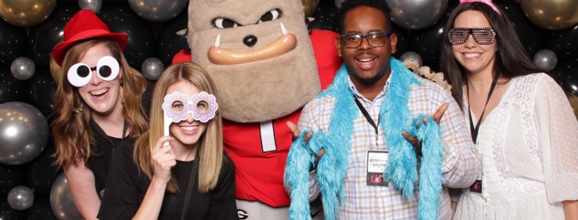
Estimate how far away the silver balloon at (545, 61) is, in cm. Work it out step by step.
Edge pixels: (533, 60), (557, 60)
Actual size ≈ 12.0 cm
Size in the image = 557 - 533 = 24 px
Focal length ≈ 580 px
Depth = focal length × actual size / size in the image = 580 × 12.0 / 24 = 290.0 cm
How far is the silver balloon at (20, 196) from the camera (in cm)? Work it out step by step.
Edge pixels: (7, 198), (34, 198)
Actual size ≈ 14.0 cm
Size in the image = 34 - 7 = 27 px
Depth = focal length × actual size / size in the image = 580 × 14.0 / 27 = 300.7 cm
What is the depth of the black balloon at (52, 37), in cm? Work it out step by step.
Edge pixels: (69, 6), (37, 67)
Actual size ≈ 34.9 cm
Size in the image = √((69 - 37)² + (67 - 6)²) = 69 px
Depth = focal length × actual size / size in the image = 580 × 34.9 / 69 = 293.4 cm
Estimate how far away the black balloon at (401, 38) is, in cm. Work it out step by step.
Edge pixels: (398, 25), (398, 59)
Actual size ≈ 17.0 cm
Size in the image = 59 - 25 = 34 px
Depth = focal length × actual size / size in the image = 580 × 17.0 / 34 = 290.0 cm
